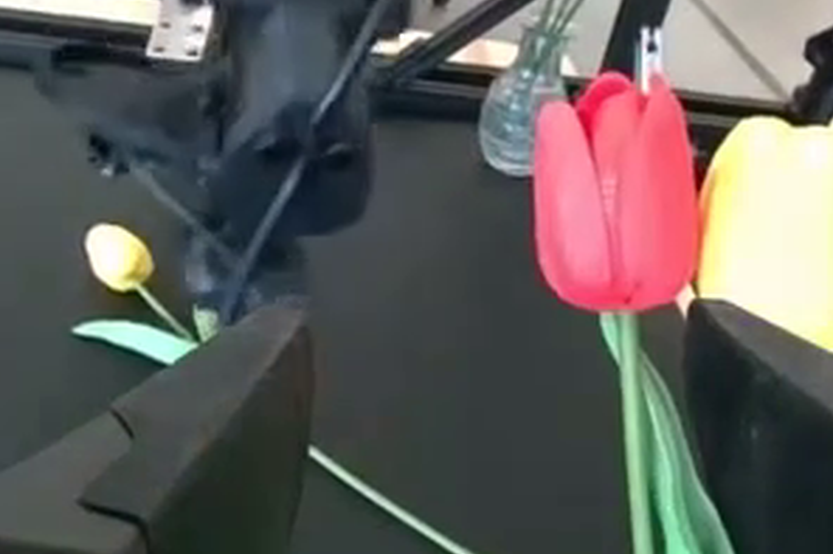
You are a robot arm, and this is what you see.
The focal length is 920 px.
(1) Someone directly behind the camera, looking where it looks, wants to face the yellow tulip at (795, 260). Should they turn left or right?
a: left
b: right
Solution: b
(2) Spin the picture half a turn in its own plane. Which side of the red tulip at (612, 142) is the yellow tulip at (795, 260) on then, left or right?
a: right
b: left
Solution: b
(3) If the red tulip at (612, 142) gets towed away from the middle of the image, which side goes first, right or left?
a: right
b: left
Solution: a
